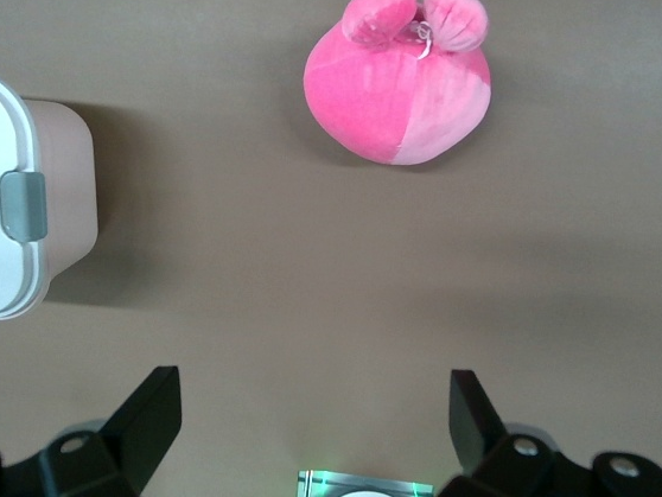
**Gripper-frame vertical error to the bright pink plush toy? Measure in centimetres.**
Up: 14.6 centimetres

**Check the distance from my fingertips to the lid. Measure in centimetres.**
39.6 centimetres

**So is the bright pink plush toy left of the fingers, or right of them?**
Right

